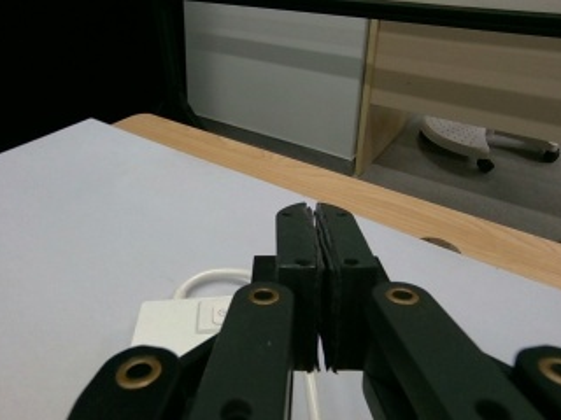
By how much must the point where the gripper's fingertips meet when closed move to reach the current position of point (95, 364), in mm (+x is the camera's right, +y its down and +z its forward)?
(-137, 102, 151)

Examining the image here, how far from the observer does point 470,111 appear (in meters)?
1.286

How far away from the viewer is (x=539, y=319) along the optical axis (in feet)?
0.958

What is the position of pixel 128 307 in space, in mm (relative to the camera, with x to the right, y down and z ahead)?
(-122, 78, 304)

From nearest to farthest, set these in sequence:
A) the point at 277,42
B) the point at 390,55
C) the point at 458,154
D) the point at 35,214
1. the point at 35,214
2. the point at 390,55
3. the point at 277,42
4. the point at 458,154

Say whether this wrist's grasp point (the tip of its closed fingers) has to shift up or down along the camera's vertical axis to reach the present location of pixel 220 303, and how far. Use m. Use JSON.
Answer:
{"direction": "down", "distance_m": 0.061}

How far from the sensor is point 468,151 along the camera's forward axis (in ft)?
5.466

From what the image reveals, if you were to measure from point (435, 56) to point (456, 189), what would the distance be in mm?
547

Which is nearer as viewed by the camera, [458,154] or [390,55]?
[390,55]

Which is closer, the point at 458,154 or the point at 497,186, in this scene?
the point at 497,186

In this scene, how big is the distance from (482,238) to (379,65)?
1122 mm

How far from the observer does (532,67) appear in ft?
3.704

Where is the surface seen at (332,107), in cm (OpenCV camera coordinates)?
(20.8, -41.2, 153.0)

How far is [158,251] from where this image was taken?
35.8 centimetres

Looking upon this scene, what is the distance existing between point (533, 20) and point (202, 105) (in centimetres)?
146.5

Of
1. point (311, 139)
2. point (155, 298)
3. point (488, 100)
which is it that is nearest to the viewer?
point (155, 298)

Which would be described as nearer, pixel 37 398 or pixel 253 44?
pixel 37 398

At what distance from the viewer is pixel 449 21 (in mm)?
802

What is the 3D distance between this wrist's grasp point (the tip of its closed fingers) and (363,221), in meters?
0.290

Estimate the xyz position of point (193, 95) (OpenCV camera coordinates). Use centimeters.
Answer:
(-43.2, -57.3, 189.5)

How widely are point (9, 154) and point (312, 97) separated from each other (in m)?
1.210

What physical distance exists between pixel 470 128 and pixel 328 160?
71.4 centimetres

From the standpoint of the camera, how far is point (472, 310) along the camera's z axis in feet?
0.983

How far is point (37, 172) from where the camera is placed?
481 mm

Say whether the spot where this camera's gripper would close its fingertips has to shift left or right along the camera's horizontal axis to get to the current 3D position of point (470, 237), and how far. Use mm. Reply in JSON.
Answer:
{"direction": "right", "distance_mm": 193}

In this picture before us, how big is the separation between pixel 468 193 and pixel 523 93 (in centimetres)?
45.4

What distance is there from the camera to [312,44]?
56.74 inches
